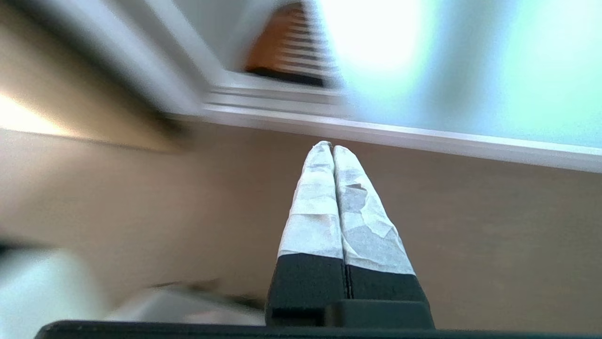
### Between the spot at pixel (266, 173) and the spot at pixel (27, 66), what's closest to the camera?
the spot at pixel (27, 66)

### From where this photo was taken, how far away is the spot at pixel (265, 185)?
approximately 36.6 in

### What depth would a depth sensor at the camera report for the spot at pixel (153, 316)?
approximately 22.2 in

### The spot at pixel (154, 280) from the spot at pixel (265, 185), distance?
approximately 17.0 in

